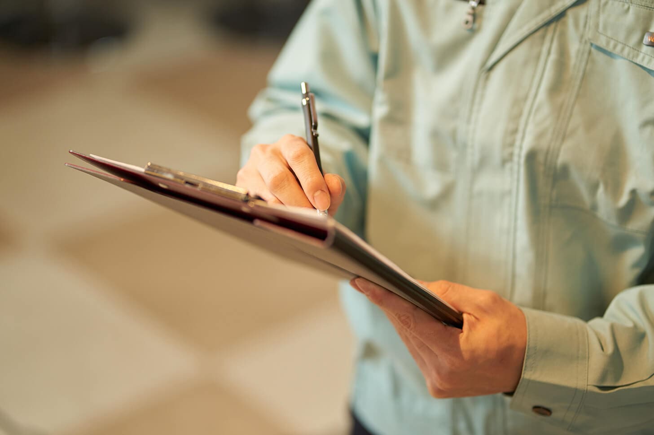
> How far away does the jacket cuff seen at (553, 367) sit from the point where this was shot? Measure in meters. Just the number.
0.939
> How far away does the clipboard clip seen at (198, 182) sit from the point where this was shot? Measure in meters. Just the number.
0.804
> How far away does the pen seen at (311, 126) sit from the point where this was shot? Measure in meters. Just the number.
0.959
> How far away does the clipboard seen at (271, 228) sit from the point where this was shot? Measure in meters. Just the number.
0.773
